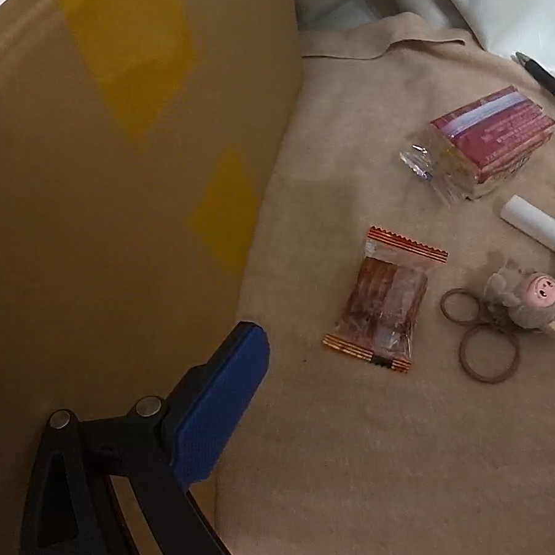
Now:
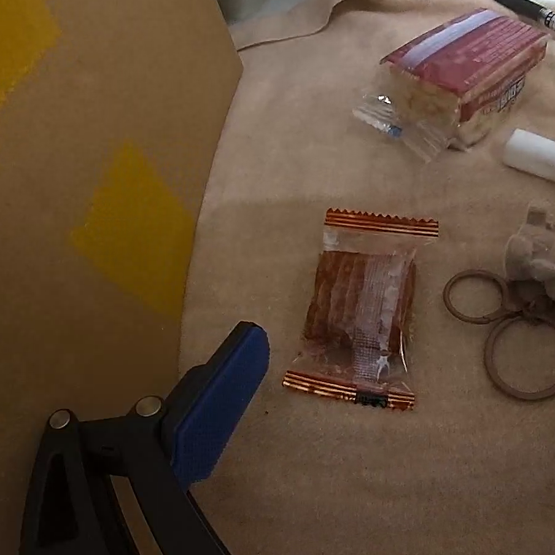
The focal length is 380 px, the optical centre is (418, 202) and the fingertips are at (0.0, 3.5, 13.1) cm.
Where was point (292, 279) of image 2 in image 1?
[335, 269]
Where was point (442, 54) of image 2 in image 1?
[474, 130]
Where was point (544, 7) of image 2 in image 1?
out of view
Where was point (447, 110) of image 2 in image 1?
[469, 173]
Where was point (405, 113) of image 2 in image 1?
[437, 164]
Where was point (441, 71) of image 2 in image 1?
[471, 145]
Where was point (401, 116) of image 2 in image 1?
[434, 167]
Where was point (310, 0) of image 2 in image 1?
[371, 28]
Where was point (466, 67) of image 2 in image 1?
[489, 145]
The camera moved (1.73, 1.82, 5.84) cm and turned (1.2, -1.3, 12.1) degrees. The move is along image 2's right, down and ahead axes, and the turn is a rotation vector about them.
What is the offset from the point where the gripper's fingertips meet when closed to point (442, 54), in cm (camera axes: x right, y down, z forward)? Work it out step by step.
Match in image 1: (474, 130)
Lens distortion: too large to triangulate
Depth ≈ 14.8 cm
Right of the camera ≈ 1.0 cm
Down from the camera ≈ -6.1 cm
Offset = (right, down, depth) - fingertips = (1.0, -6.1, 14.8) - (0.0, 3.5, 13.1) = (1.0, -9.6, 1.7) cm
Between the fingers? no
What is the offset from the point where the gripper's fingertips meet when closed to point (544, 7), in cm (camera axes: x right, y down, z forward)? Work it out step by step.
Match in image 1: out of view, so can't triangulate
Depth ≈ 21.6 cm
Right of the camera ≈ 8.3 cm
Down from the camera ≈ -12.8 cm
Offset = (right, down, depth) - fingertips = (8.3, -12.8, 21.6) - (0.0, 3.5, 13.1) = (8.3, -16.3, 8.5) cm
Between the fingers? no
